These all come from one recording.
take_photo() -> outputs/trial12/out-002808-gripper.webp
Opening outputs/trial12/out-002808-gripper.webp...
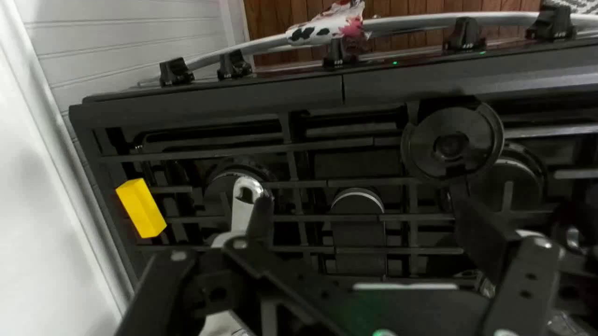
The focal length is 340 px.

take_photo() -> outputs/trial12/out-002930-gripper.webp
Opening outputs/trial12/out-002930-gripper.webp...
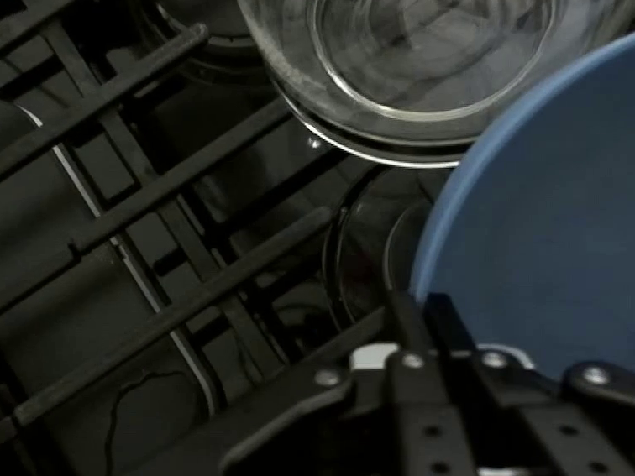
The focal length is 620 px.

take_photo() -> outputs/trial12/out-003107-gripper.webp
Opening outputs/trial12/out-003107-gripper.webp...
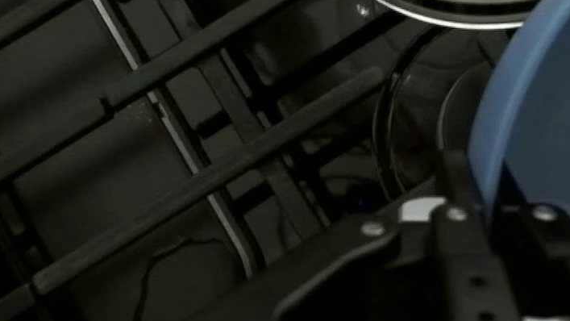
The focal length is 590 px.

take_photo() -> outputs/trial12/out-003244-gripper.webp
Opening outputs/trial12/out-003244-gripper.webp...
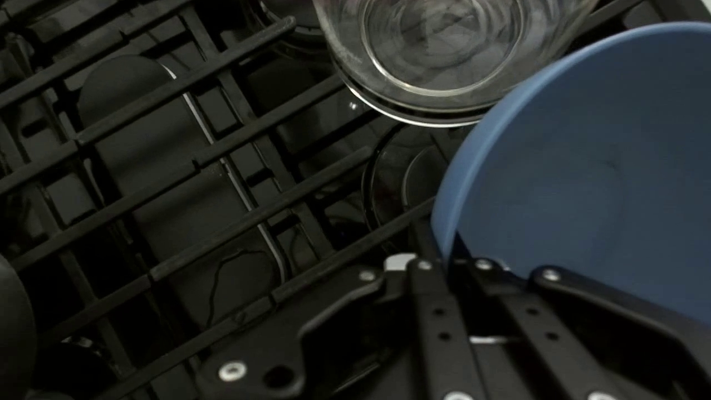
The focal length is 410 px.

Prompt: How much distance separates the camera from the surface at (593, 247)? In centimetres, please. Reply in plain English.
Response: Around 22.0 centimetres.

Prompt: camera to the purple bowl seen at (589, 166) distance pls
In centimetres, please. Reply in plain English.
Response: Somewhere near 20.7 centimetres.

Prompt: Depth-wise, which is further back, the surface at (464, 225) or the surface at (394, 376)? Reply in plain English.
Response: The surface at (464, 225), by depth.

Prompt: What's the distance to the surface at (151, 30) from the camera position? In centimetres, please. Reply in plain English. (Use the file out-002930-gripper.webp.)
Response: 32.4 centimetres.

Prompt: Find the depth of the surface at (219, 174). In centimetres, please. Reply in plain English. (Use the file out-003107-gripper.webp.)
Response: The camera is 24.1 centimetres from the surface at (219, 174).

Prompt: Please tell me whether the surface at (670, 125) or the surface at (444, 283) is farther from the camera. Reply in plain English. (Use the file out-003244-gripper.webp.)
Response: Looks like the surface at (670, 125).

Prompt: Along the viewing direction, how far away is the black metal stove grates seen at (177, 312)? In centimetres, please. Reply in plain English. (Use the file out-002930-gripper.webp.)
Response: Depth: 26.1 centimetres.

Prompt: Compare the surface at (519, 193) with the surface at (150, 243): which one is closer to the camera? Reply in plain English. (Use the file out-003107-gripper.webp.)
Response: That would be the surface at (519, 193).

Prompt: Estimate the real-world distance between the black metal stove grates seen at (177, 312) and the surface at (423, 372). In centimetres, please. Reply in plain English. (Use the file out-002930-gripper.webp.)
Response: Somewhere around 16.0 centimetres.

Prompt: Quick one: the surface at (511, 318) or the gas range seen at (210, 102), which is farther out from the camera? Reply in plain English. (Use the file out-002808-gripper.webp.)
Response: Looks like the gas range seen at (210, 102).

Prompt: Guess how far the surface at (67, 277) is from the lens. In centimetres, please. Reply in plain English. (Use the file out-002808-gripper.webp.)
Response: Estimated at 55.2 centimetres.

